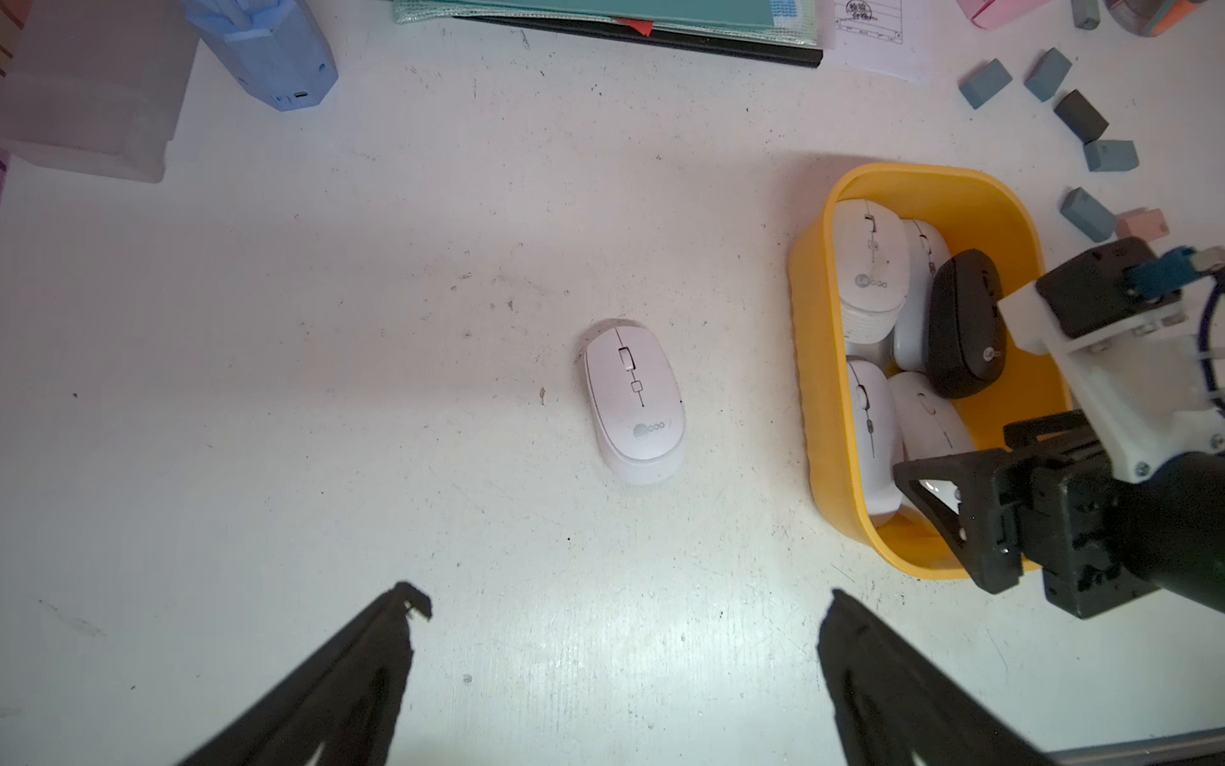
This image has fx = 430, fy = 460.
Operator: How wide is the logo-marked white mouse @ (635, 403), for grasping purposes?
1. 9.2 cm 2. 5.8 cm
Robot: 2.
Operator: From end to end, how long is the logo-marked white mouse @ (635, 403)?
1. 4.9 cm 2. 10.3 cm
Robot: 2.
Operator: Estimate the actual length of the ribbed-sided matte white mouse @ (869, 265).
1. 16.0 cm 2. 9.4 cm
Robot: 2.
Operator: Find the depth of the ribbed-sided matte white mouse @ (869, 265).
1. 55.0 cm 2. 28.1 cm
Robot: 2.
